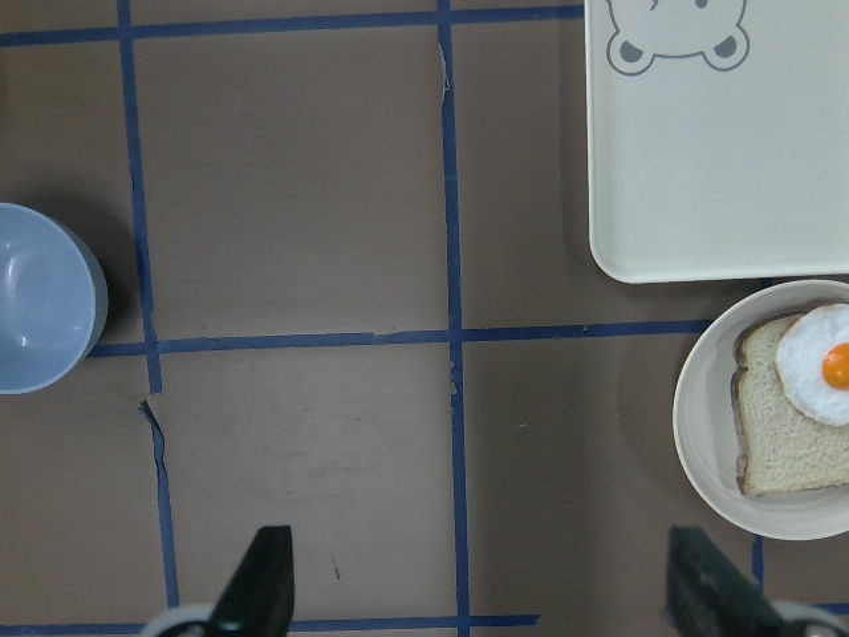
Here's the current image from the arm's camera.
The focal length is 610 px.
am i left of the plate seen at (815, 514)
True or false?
True.
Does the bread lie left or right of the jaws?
right
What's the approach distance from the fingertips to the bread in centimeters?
30.0
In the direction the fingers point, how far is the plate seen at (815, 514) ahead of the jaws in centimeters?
30.5
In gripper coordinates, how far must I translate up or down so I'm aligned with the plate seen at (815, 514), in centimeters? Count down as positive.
12.7
